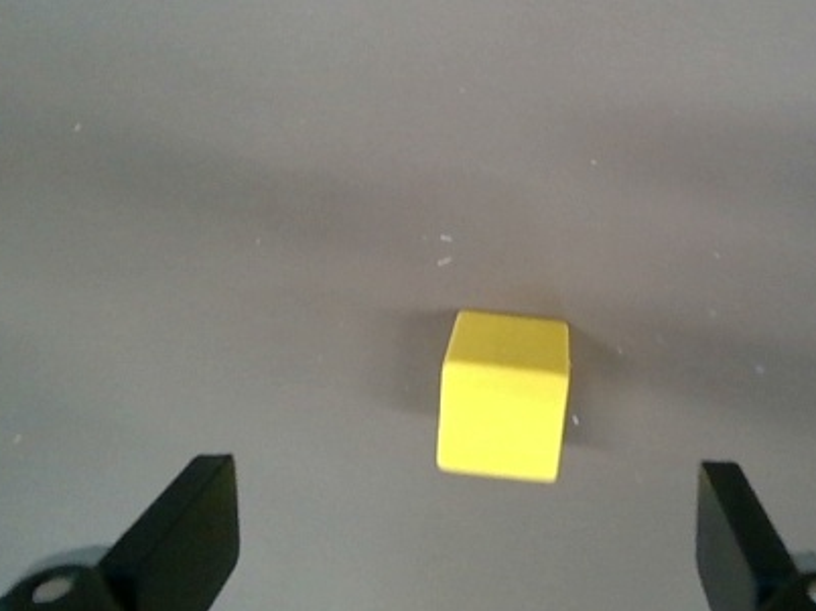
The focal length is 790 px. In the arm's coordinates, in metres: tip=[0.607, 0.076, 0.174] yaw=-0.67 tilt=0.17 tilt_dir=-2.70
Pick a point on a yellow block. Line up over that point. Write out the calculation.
Yellow block: at (506, 374)
Going straight down, the gripper lands at: (528, 222)
Gap right in the picture ≈ -0.006 m
Gap up in the picture ≈ -0.048 m
Picture right, in the arm's axes = (cos(yaw), sin(yaw)) = (cos(-0.67), sin(-0.67)) = (0.784, -0.621)
Picture up, in the arm's axes = (-sin(yaw), cos(yaw)) = (0.621, 0.784)
Move = gap right × picture right + gap up × picture up = -0.006 × (0.784, -0.621) + (-0.048) × (0.621, 0.784) = (-0.035, -0.034) m
Goal = tip + move = (0.607, 0.076) + (-0.035, -0.034) = (0.572, 0.042) m
Length of the move = √((-0.035)² + (-0.034)²) = 0.049 m
Lined up to begin with (within 0.02 m)? 0.049 ≥ 0.02, so no
